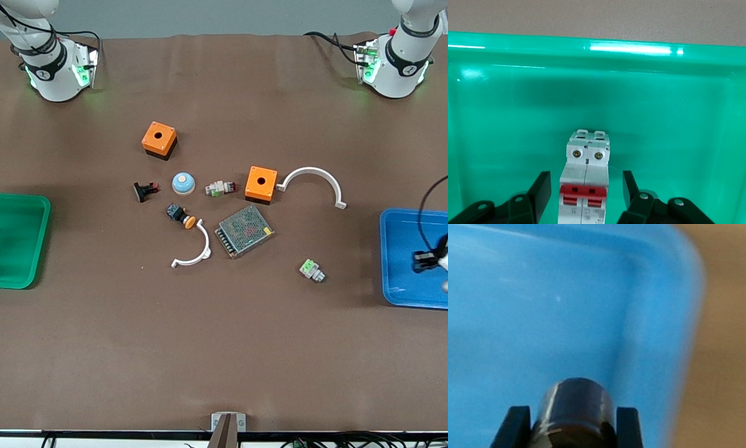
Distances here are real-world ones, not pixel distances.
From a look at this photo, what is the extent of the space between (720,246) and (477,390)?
170mm

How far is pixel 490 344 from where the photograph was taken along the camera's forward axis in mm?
269

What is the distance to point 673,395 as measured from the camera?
0.937ft

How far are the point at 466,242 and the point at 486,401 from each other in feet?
0.318

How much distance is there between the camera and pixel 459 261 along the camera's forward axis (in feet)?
0.836

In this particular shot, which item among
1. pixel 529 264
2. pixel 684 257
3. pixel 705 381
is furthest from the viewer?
pixel 705 381

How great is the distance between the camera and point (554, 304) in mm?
265

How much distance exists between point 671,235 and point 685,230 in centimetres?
3.4

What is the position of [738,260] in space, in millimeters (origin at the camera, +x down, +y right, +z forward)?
(-46, 85, 265)

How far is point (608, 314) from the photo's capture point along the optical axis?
26.9 cm

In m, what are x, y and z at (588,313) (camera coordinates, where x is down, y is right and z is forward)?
(-0.014, -0.005, 0.268)

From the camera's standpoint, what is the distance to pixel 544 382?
278 mm

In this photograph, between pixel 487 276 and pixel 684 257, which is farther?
pixel 487 276

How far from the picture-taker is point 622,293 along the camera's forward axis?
26.6 cm

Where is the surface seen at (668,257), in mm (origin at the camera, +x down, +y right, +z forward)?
(-41, 38, 233)

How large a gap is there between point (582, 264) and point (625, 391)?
0.080m

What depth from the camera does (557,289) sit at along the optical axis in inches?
10.35

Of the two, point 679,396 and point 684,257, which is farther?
point 679,396

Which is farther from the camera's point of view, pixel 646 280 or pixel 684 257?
pixel 646 280

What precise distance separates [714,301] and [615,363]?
2.79 inches

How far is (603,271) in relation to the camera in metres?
0.262

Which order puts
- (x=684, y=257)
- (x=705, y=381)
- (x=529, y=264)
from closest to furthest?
(x=684, y=257), (x=529, y=264), (x=705, y=381)
